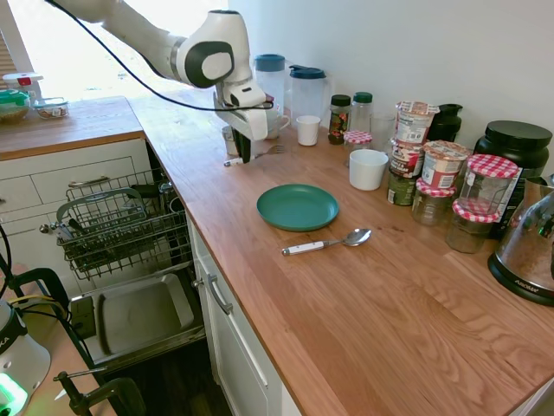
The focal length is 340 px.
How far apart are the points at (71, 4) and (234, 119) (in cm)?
38.0
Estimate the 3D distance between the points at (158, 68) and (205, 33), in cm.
12.6
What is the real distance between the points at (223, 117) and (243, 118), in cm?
10.9
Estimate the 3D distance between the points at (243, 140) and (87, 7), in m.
0.41
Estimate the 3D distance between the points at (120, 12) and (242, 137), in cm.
33.8
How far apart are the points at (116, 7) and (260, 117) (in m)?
0.32
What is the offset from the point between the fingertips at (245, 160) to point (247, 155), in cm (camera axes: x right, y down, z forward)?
0.6, -1.0, -2.2
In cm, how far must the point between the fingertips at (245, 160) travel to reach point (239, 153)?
2.6
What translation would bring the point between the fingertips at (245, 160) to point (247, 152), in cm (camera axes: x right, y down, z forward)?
0.7, -1.8, -3.0
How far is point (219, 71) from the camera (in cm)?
65.0
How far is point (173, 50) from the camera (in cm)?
62.9
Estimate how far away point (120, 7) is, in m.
0.58
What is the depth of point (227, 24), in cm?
64.4
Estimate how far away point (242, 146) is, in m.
0.83
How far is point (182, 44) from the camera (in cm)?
61.8
